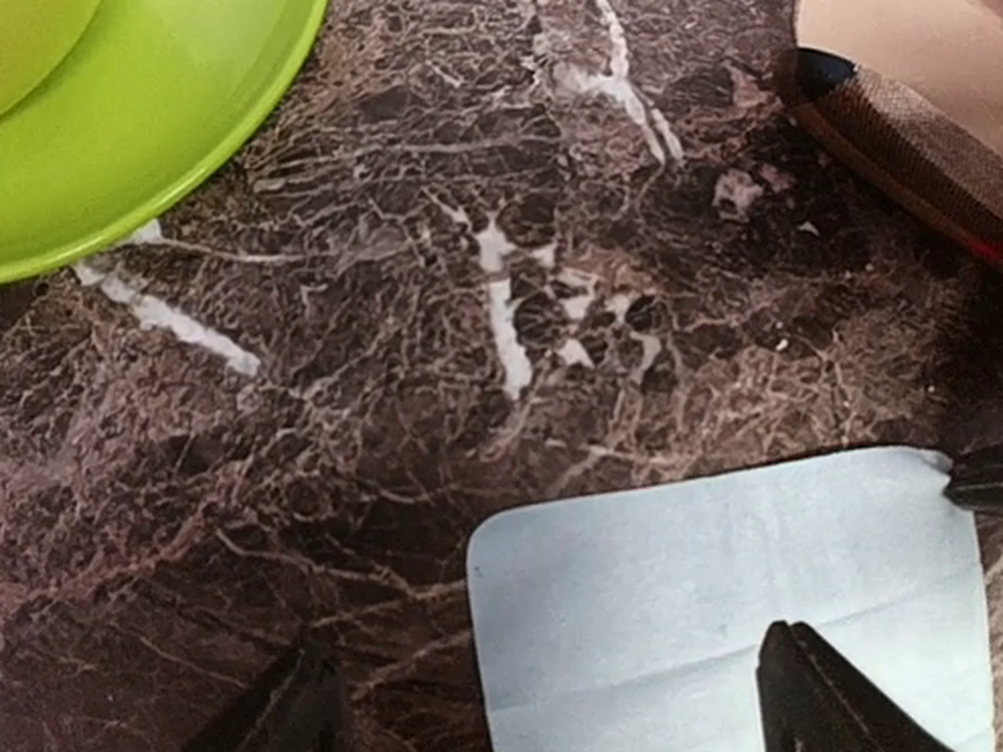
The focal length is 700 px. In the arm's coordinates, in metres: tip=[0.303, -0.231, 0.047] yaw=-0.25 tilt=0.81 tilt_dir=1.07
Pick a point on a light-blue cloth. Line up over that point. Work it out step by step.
Light-blue cloth: pixel (627, 605)
Spot straight below the gripper: (508, 637)
Gap right in the picture: about 0.025 m
Gap up in the picture: about 0.005 m
Picture right, in the arm's axes = (cos(yaw), sin(yaw)) = (cos(-0.25), sin(-0.25)) = (0.969, -0.247)
Picture up, in the arm's axes = (-sin(yaw), cos(yaw)) = (0.247, 0.969)
Move = gap right * picture right + gap up * picture up = 0.025 * (0.969, -0.247) + 0.005 * (0.247, 0.969) = (0.025, -0.001) m
Target = tip + move = (0.303, -0.231) + (0.025, -0.001) = (0.328, -0.232) m
Distance to move = sqrt(0.025^2 + (-0.001)^2) = 0.025 m
Lined up before moving (within 0.02 m)? 0.025 >= 0.02, so no
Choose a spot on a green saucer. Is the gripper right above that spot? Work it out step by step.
Green saucer: pixel (199, 37)
Spot straight below the gripper: (508, 637)
Gap right in the picture: about -0.079 m
Gap up in the picture: about 0.131 m
Picture right, in the arm's axes = (cos(yaw), sin(yaw)) = (cos(-0.25), sin(-0.25)) = (0.969, -0.247)
Picture up, in the arm's axes = (-sin(yaw), cos(yaw)) = (0.247, 0.969)
Move = gap right * picture right + gap up * picture up = -0.079 * (0.969, -0.247) + 0.131 * (0.247, 0.969) = (-0.044, 0.146) m
Target = tip + move = (0.303, -0.231) + (-0.044, 0.146) = (0.259, -0.085) m
Distance to move = sqrt((-0.044)^2 + 0.146^2) = 0.152 m
Lined up (within 0.02 m)? 0.152 >= 0.02, so no
